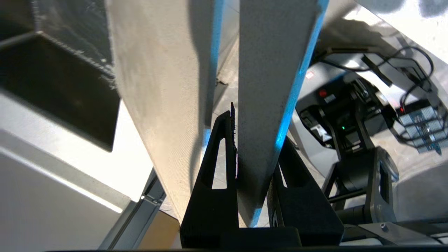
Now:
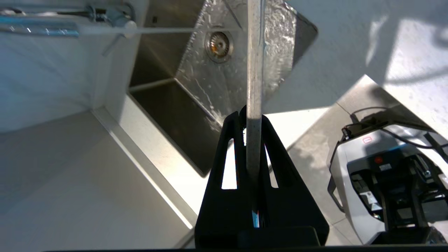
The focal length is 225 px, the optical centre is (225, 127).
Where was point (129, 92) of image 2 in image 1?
out of view
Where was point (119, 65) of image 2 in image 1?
out of view
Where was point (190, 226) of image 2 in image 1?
[122, 210]
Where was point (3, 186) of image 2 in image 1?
out of view
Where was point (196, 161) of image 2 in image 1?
[97, 134]
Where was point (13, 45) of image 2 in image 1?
out of view
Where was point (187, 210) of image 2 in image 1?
[114, 193]
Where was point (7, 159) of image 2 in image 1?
out of view
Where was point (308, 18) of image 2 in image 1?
out of view
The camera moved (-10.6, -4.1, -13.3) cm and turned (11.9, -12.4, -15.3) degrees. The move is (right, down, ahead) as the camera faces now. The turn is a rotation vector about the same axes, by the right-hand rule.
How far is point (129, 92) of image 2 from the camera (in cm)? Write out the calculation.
Same point in image 1: out of view, so can't triangulate
Estimated depth ~ 78.6 cm
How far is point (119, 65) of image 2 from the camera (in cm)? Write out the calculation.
Same point in image 1: out of view, so can't triangulate
Estimated depth ~ 75.3 cm
